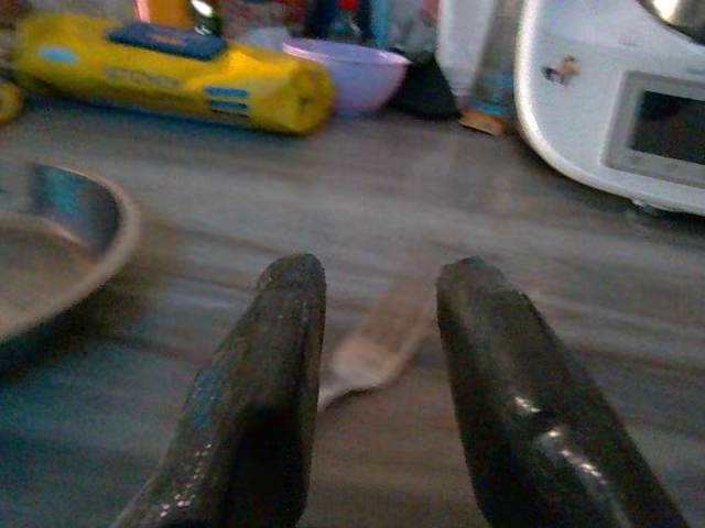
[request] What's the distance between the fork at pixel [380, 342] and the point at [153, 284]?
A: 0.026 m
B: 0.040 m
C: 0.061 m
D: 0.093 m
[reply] D: 0.093 m
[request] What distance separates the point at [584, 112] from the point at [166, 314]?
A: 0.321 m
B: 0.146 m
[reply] A: 0.321 m
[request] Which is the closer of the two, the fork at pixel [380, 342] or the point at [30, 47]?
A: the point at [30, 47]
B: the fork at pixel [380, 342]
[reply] B: the fork at pixel [380, 342]
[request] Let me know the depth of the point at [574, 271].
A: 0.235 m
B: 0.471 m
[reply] A: 0.235 m
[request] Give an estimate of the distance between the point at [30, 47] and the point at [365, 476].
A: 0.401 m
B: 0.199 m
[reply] A: 0.401 m
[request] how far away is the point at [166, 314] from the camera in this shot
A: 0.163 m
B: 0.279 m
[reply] A: 0.163 m
